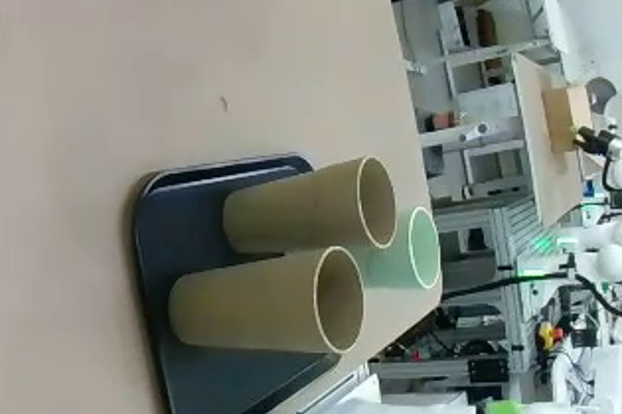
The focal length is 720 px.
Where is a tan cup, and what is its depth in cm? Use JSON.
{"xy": [293, 302], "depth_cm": 54.4}
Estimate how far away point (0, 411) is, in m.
0.481
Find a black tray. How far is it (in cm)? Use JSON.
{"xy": [218, 391], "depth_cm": 68.0}
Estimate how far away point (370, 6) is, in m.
1.122
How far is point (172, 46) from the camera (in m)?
0.692
